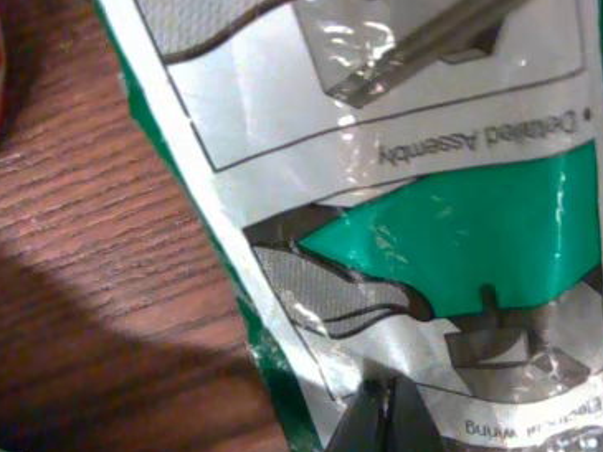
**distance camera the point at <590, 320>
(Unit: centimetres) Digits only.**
7.5

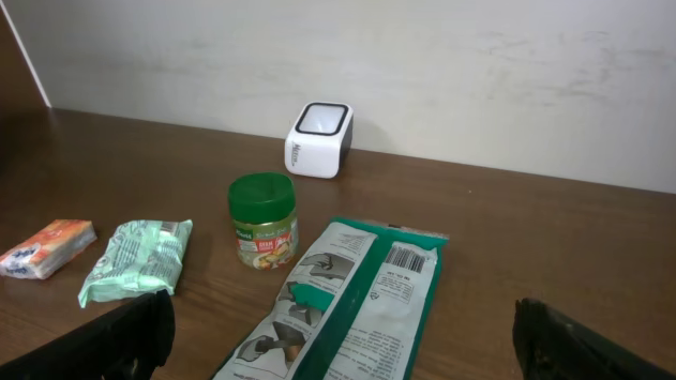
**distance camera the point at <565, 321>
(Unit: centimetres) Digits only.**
7.6

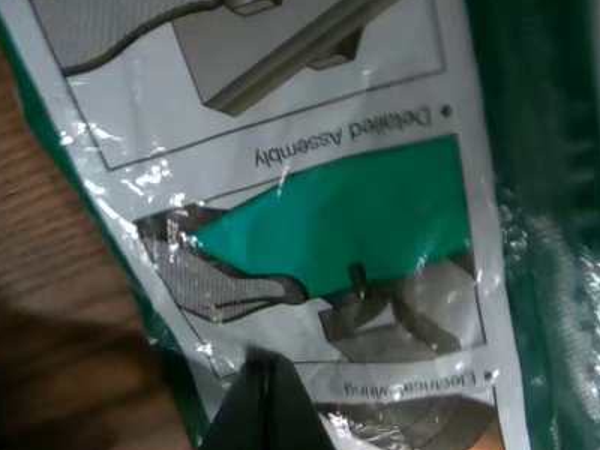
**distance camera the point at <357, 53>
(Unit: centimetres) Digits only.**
6.7

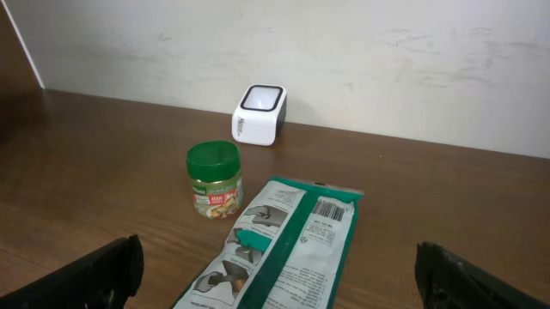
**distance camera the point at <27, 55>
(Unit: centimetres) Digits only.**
87.4

